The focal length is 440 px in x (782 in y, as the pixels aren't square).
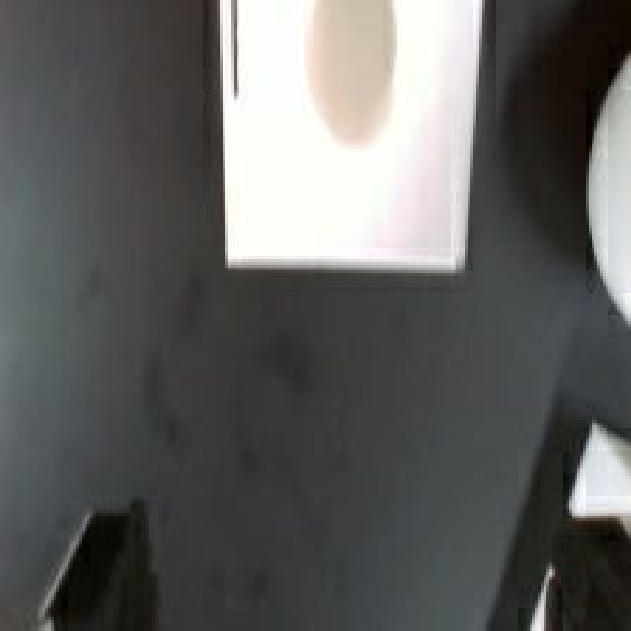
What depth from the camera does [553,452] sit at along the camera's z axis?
19.1cm

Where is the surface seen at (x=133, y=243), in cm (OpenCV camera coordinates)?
(-7.3, -1.5, 17.4)

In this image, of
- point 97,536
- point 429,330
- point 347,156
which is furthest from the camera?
point 429,330

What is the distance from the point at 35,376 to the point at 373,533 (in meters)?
0.146

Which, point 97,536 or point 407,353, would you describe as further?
point 407,353

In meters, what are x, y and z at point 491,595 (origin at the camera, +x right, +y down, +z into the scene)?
(0.078, 0.073, 0.202)

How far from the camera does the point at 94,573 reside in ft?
0.227

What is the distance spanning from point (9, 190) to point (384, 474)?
0.162 metres

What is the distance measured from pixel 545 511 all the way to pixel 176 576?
163mm

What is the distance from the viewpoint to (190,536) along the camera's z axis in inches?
7.70

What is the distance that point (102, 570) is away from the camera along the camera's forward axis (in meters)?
0.070

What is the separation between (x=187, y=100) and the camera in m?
0.166

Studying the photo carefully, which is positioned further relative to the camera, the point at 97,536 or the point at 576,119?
the point at 576,119

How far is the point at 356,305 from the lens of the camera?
0.179 m

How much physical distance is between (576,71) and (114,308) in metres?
0.184

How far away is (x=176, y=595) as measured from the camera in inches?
7.89

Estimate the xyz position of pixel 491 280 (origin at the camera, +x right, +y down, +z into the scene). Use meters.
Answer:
(0.069, -0.007, 0.178)

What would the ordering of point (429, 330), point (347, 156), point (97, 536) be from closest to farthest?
point (97, 536), point (347, 156), point (429, 330)

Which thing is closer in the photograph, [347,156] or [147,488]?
[347,156]

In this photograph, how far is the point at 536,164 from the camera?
171mm

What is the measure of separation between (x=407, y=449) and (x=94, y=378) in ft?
0.429

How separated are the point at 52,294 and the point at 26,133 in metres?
0.035

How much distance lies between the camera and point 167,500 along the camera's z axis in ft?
0.632
